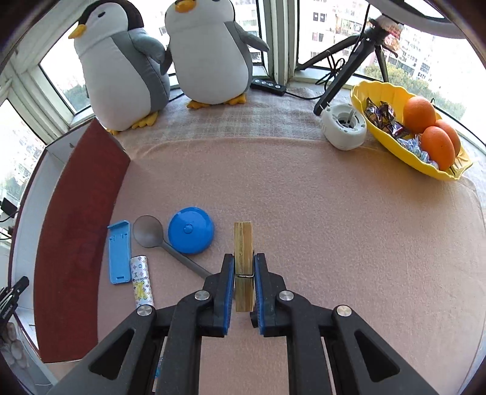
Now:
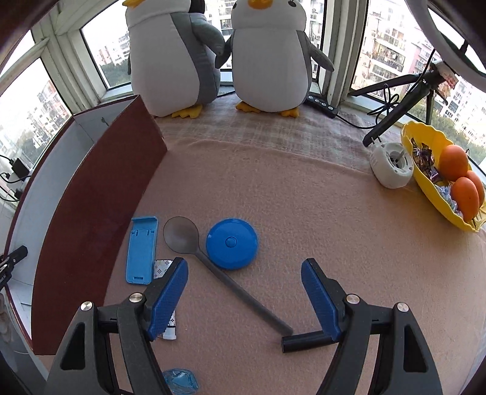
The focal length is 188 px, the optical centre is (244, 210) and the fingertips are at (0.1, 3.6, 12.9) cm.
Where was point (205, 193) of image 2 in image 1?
[165, 190]
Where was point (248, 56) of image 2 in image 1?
[187, 57]
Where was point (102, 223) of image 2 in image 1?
[83, 237]
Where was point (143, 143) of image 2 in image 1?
[105, 159]
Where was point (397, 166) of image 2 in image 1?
[349, 127]
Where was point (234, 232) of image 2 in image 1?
[190, 220]
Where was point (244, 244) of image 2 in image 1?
[200, 228]
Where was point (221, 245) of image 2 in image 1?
[180, 234]
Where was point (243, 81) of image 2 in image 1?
[187, 82]
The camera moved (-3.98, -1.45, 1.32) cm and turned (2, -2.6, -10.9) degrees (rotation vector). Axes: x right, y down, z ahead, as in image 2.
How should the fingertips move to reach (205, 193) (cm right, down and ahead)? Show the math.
Match in image 1: (165, 190)
Lens distortion: too large to triangulate
Depth by eye ≈ 21.7 cm
Right of the camera = (x - centre x) × depth / focal length = (205 - 244) × 21.7 / 188 = -4.5 cm
Down from the camera = (y - centre y) × depth / focal length = (193 - 210) × 21.7 / 188 = -2.0 cm
From the fingertips = (right, down, depth) - fingertips = (-4.5, -2.0, 21.7) - (0.1, 3.6, 12.9) = (-4.6, -5.6, 8.8) cm
Is that point where the fingertips would close? no
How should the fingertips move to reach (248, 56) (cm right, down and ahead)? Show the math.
Match in image 1: (187, 57)
Lens distortion: too large to triangulate
Depth by eye ≈ 19.6 cm
Right of the camera ≈ 0.6 cm
Down from the camera ≈ -21.7 cm
From the fingertips = (right, down, depth) - fingertips = (0.6, -21.7, 19.6) - (0.1, 3.6, 12.9) = (0.5, -25.3, 6.7) cm
Is that point where the fingertips would close? no
